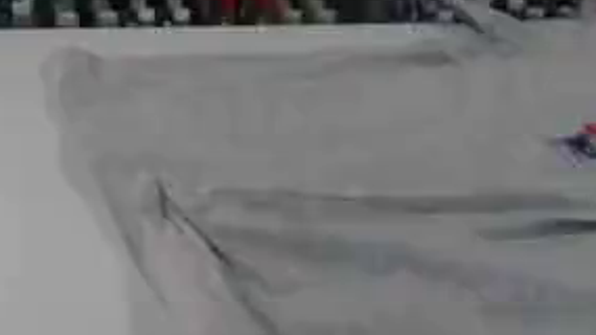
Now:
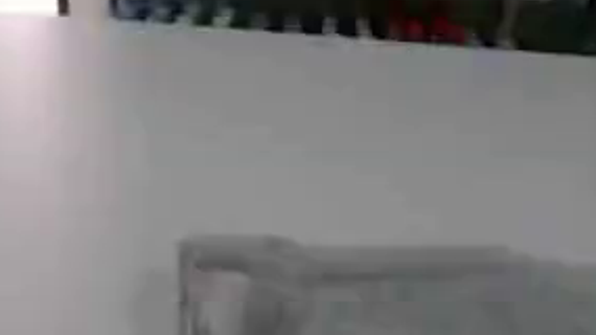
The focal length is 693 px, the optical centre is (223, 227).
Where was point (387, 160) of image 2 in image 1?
[260, 172]
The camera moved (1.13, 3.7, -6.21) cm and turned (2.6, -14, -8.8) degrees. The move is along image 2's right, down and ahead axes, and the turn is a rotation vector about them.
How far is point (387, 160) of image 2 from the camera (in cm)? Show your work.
In image 1: (260, 172)
Lens distortion: small
With the camera's turn undone = (260, 172) rotated by (-2.6, 14, 8.8) degrees = (441, 222)
Parallax in y = 222 − 160 = 62 px
Pixels from centre = 222 − 227 = -5 px
Depth = (focal length × move down − pixels from centre × move ahead) ÷ parallax = (693 × 3.7 − (-5) × (-6.21)) ÷ 62 = (2564.1 − 31.05) ÷ 62 = 2533.05 ÷ 62 = 40.9 cm
